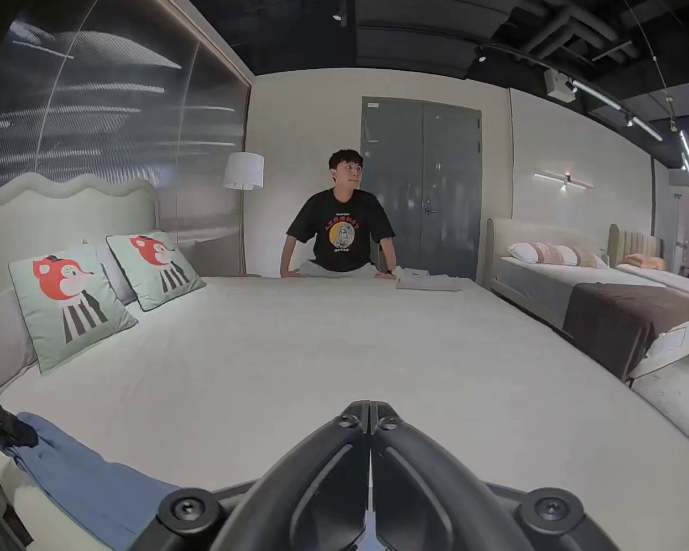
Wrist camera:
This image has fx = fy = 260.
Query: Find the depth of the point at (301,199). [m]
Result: 2.857 metres
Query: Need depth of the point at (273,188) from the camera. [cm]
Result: 285.0 centimetres
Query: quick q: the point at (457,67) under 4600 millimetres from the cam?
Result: yes
